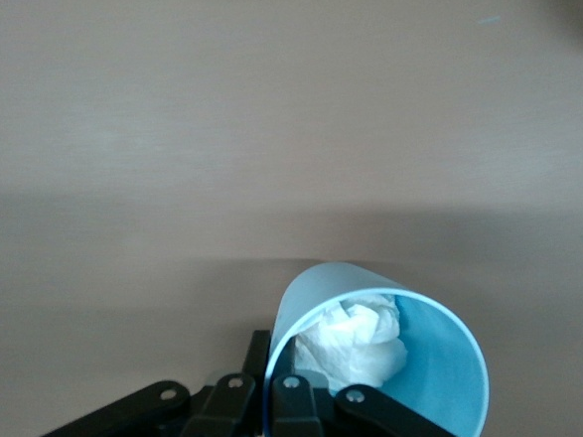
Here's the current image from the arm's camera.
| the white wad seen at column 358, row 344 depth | 17.7cm |
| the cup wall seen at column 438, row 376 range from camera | 16.2cm |
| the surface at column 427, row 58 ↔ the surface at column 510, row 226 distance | 10.3cm |
